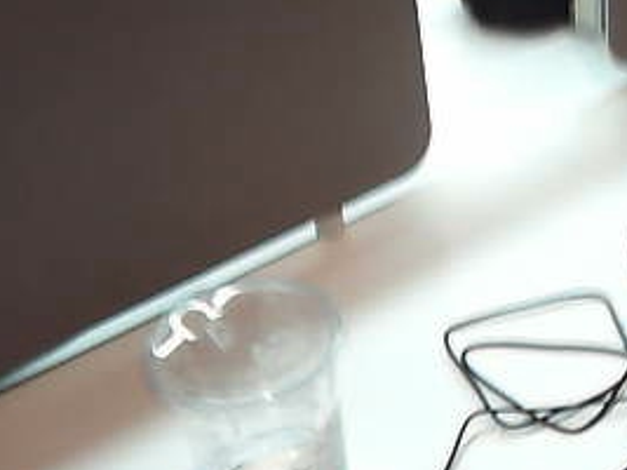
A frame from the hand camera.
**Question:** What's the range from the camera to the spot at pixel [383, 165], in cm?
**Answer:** Roughly 83.6 cm.

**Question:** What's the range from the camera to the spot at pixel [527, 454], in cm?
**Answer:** Roughly 61.2 cm.

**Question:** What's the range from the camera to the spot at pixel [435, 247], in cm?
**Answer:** Roughly 80.5 cm.

